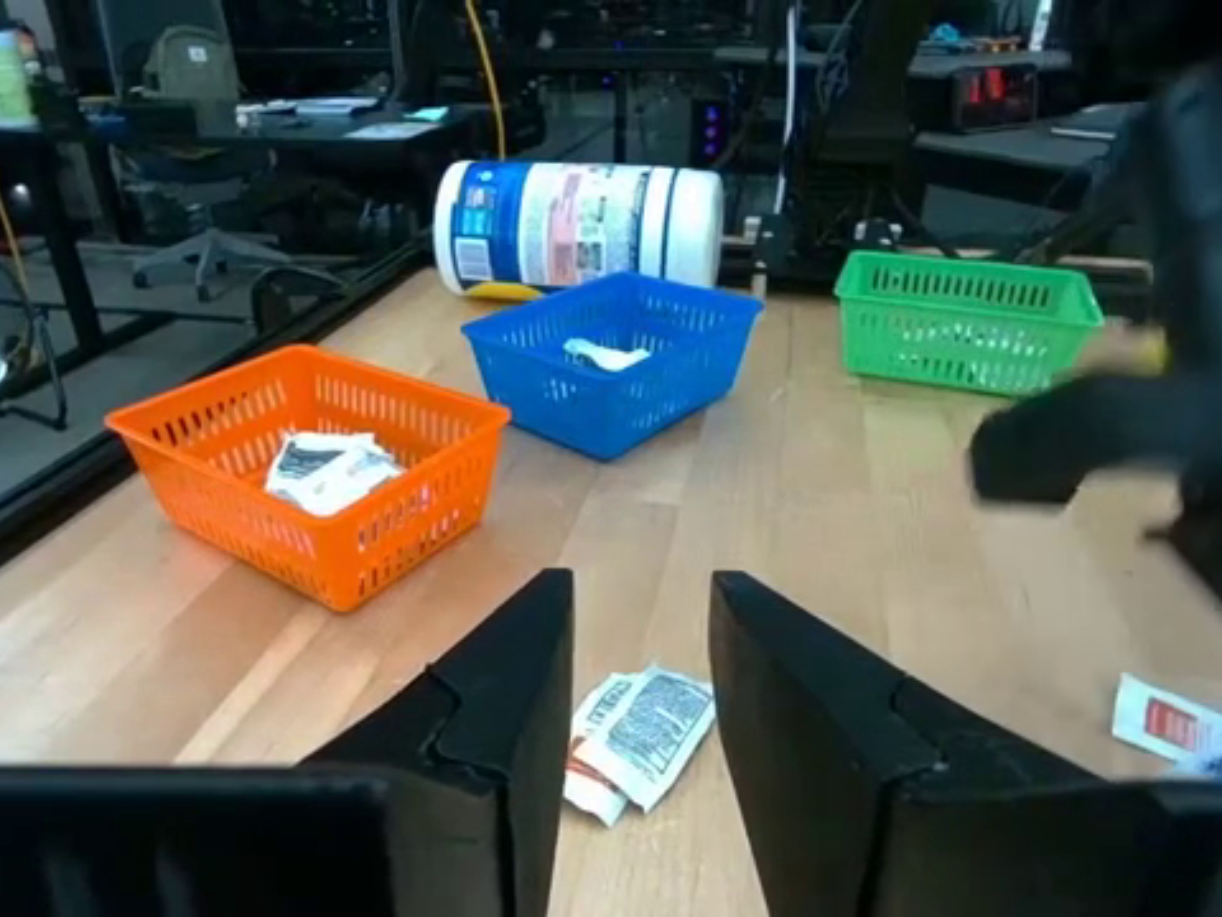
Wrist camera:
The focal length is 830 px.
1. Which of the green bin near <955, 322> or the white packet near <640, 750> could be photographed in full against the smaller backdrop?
the white packet
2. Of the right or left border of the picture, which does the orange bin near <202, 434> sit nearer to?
left
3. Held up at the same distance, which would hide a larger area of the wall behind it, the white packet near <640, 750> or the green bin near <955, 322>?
the green bin
